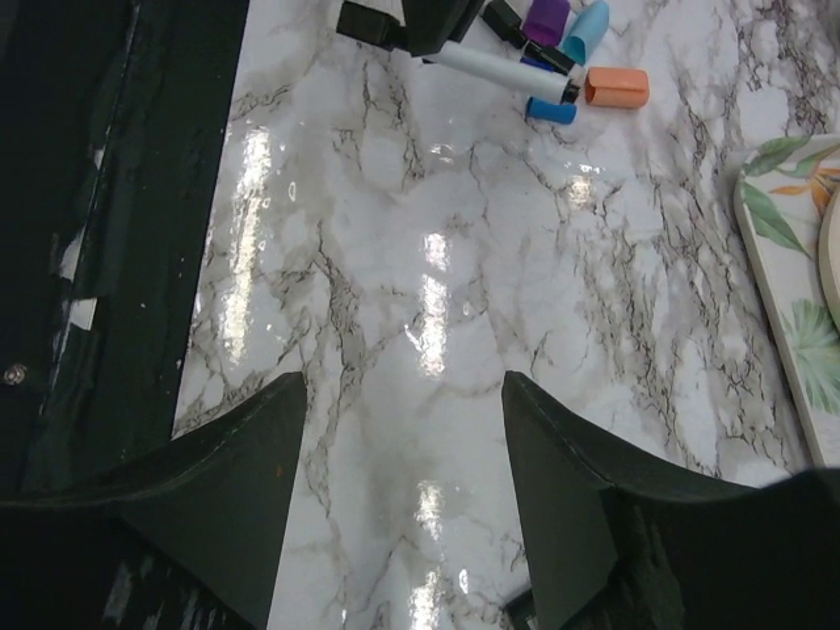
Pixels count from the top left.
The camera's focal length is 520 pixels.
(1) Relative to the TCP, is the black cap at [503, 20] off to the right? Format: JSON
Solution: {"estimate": true}
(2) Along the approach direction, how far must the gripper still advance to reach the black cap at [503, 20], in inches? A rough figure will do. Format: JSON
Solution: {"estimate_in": 11}
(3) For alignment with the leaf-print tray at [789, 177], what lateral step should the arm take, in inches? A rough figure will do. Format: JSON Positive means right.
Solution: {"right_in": 10}
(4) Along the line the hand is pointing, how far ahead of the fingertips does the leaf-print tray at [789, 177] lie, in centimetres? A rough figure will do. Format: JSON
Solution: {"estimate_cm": 21}
